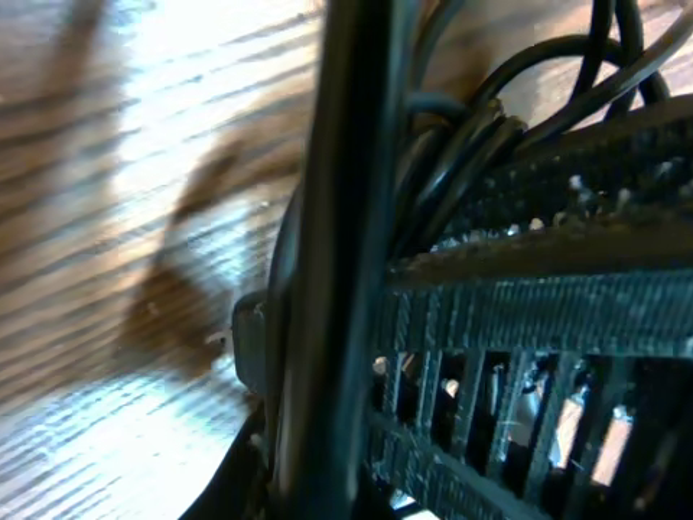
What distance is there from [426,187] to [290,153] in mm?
28

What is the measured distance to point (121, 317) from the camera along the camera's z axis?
8.6cm

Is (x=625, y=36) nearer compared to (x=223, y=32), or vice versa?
(x=223, y=32)

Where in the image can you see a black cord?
(338,217)

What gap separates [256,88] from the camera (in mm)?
86

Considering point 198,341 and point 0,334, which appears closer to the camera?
point 0,334

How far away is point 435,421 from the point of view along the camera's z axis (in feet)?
0.230

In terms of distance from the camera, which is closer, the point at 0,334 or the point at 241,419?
the point at 0,334

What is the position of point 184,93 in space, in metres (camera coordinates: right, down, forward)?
(-0.028, -0.029, 0.078)

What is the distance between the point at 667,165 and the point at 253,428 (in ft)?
0.276

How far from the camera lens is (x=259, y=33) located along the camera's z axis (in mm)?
82

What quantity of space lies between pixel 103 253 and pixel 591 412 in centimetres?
7.9

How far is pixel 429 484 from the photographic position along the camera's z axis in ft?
0.223

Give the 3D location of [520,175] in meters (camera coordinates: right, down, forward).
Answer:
(0.033, -0.016, 0.092)

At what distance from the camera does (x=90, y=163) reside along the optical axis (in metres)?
0.073

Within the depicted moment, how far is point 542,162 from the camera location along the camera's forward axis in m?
0.090

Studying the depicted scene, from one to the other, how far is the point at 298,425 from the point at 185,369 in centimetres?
4.8

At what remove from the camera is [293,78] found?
89mm
